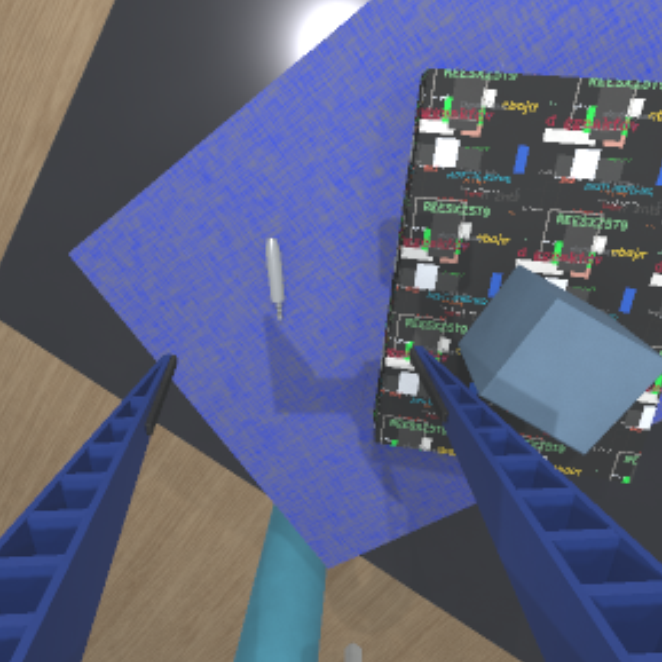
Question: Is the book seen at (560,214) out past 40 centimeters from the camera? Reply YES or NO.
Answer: NO.

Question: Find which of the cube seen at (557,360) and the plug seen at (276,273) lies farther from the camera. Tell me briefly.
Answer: That would be the plug.

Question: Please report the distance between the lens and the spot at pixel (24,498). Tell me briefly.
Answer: About 159.8 centimeters.

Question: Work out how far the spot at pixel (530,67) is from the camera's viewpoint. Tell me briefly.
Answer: That's 24.4 centimeters.

